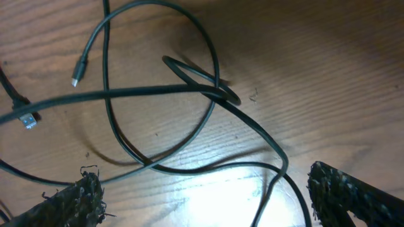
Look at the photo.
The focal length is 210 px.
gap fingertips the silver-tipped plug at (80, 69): 195 mm
